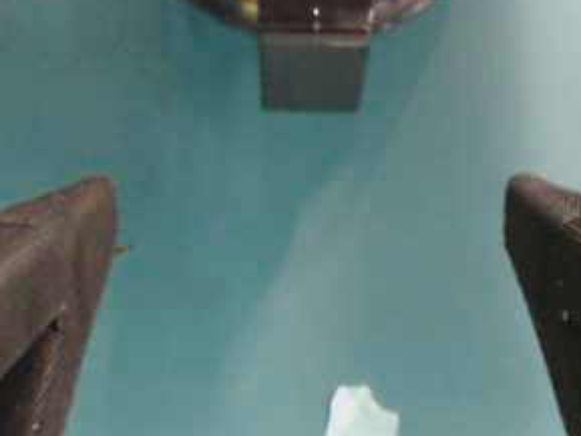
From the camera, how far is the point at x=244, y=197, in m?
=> approx. 0.222 meters
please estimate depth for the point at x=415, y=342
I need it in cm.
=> approx. 21.6 centimeters
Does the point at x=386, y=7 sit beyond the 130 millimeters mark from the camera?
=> yes
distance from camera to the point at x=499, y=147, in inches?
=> approx. 8.9 inches
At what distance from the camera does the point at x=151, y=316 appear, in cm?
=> approx. 21.6 centimeters
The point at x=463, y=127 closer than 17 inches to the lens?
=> yes
